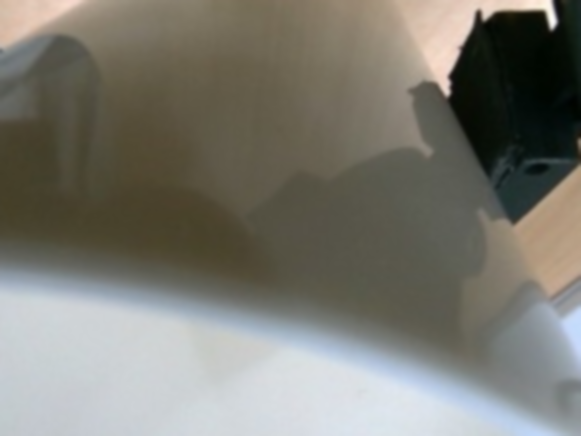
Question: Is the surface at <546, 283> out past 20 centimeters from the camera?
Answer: Yes

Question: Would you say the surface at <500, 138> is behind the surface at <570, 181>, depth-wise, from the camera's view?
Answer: No

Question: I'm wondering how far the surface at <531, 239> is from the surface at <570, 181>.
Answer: 3.6 centimeters

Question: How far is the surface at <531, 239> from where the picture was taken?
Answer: 25.2 centimeters

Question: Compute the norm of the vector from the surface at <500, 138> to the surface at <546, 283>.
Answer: 22.9 centimeters

